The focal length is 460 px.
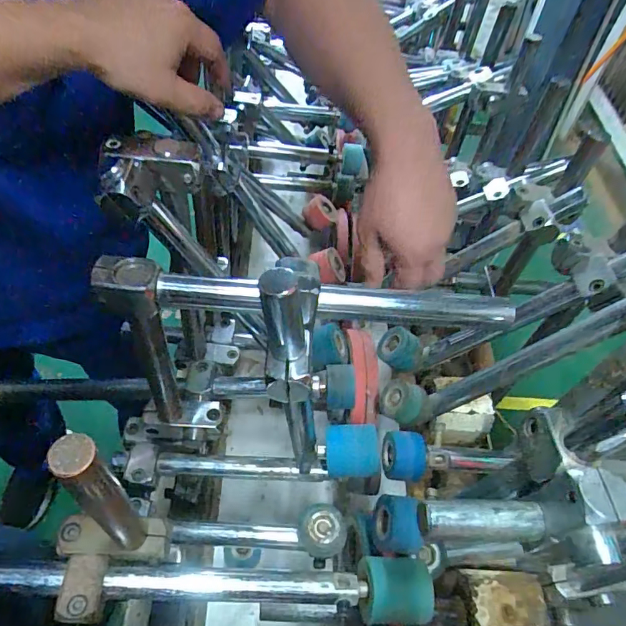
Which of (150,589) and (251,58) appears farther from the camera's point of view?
(251,58)

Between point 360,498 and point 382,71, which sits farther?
point 382,71

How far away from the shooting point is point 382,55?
98.2 cm

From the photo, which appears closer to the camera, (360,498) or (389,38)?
(360,498)

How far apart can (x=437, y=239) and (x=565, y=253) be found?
0.155 meters

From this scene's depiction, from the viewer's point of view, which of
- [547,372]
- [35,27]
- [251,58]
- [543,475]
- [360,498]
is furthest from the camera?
[251,58]

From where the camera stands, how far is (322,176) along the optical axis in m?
0.832

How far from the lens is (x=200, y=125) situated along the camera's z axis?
0.470 m

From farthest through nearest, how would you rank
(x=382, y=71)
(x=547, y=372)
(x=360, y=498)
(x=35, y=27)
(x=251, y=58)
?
(x=382, y=71) → (x=251, y=58) → (x=360, y=498) → (x=547, y=372) → (x=35, y=27)

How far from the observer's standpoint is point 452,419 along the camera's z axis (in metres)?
0.630

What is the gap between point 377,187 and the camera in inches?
17.20

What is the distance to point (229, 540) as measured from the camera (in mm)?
465

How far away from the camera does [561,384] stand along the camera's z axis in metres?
0.445

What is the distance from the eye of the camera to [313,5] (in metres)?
0.820

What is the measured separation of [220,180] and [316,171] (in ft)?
1.163

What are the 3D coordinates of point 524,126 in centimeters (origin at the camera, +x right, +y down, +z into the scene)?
(35.3, -31.0, 80.6)

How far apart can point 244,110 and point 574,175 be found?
1.613 ft

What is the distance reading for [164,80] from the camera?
1.375 ft

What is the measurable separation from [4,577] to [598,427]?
0.421 metres

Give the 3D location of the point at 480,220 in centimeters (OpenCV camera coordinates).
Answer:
(24.2, -13.3, 68.7)

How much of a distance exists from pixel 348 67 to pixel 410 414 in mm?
786

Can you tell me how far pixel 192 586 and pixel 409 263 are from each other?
328 mm

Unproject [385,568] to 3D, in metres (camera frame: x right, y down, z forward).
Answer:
(0.062, 0.218, 0.385)
